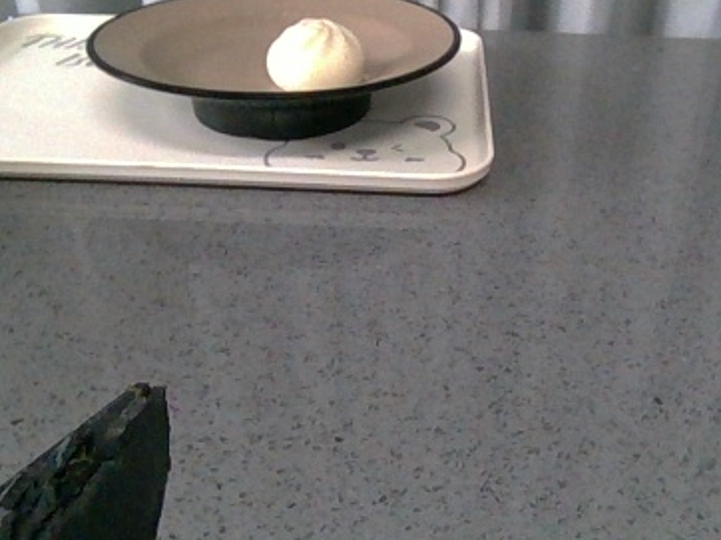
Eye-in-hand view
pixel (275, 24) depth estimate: 58.3 centimetres.
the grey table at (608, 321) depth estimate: 32.6 centimetres.
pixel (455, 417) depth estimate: 28.0 centimetres.
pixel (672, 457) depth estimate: 26.2 centimetres.
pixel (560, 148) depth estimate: 47.0 centimetres.
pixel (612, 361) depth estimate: 30.5 centimetres.
